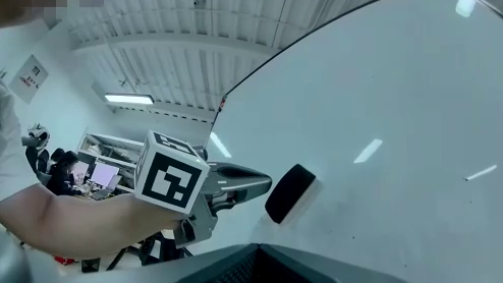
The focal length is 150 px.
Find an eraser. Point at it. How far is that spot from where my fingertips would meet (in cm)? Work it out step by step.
Where the fingertips would meet: pixel (251, 237), depth ≈ 10.7 cm
Eraser: pixel (288, 191), depth ≈ 27.8 cm
Ahead = object depth − fingertip depth = 27.8 − 10.7 = 17.1 cm
Right of the fingertips ≈ 5.8 cm
Down from the fingertips ≈ -0.4 cm
Straight-line distance = √(ahead² + right² + down²) = √(17.1² + 5.8² + (-0.4)²) = 18.1 cm
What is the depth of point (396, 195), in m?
0.175
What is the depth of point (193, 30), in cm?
146.3
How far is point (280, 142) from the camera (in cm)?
39.2
